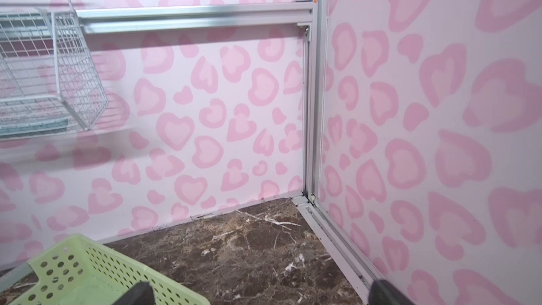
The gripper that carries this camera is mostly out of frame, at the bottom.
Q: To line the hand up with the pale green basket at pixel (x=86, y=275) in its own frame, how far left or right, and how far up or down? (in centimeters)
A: 30.1 cm to the left, then 24.2 cm down
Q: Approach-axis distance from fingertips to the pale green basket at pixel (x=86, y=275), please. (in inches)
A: about 8.0 in
